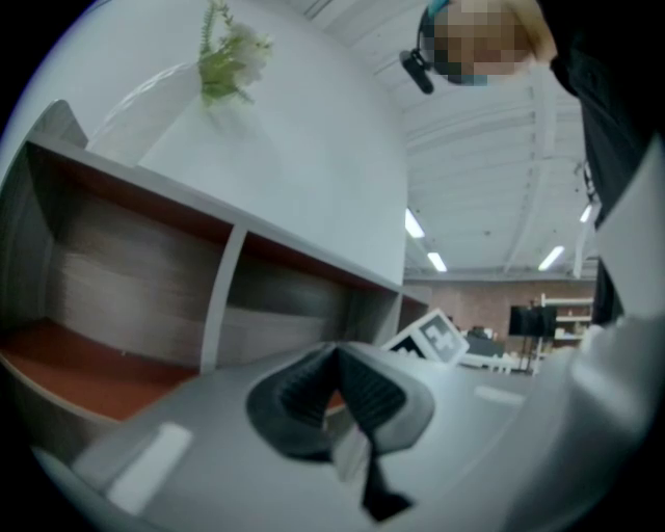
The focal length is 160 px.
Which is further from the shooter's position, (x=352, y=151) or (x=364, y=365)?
(x=352, y=151)

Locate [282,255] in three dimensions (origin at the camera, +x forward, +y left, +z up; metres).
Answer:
(0.194, 0.066, 0.014)

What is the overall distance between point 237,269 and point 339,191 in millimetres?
313

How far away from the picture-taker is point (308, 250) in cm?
16.8

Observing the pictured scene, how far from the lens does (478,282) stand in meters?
3.822

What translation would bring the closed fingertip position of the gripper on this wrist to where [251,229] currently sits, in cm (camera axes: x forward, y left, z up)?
(1.8, 8.1, 8.6)

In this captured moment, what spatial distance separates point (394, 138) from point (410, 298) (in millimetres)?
918

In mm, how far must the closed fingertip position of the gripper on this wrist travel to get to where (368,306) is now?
263

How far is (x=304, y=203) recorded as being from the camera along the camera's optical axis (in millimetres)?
322

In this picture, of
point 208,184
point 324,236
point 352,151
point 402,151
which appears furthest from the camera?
point 402,151

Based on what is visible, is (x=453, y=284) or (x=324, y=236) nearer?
(x=324, y=236)

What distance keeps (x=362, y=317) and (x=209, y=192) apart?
39.5 centimetres

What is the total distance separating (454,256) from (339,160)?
4.349 m

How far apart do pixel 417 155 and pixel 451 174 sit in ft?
1.715

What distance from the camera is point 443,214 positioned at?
88.04 inches

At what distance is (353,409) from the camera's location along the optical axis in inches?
3.11

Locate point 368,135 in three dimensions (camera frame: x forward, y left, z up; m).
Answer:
(0.527, -0.142, 0.540)

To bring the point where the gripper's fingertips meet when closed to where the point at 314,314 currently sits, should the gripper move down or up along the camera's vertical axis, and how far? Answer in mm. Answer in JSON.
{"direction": "down", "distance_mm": 52}

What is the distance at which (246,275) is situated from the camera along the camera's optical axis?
0.805 ft

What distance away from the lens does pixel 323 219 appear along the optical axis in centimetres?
35.7

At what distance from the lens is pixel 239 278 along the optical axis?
0.778 ft

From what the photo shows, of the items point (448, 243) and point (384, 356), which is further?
point (448, 243)

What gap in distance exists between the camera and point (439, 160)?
1392 millimetres

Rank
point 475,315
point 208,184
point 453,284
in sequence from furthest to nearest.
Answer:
1. point 453,284
2. point 475,315
3. point 208,184

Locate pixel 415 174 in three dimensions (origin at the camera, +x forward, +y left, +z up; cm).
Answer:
(168.6, -102.9, 117.0)

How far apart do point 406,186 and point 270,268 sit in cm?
84.1

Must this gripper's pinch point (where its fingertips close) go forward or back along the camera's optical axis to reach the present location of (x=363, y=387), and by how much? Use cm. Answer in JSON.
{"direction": "back", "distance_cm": 3.5}
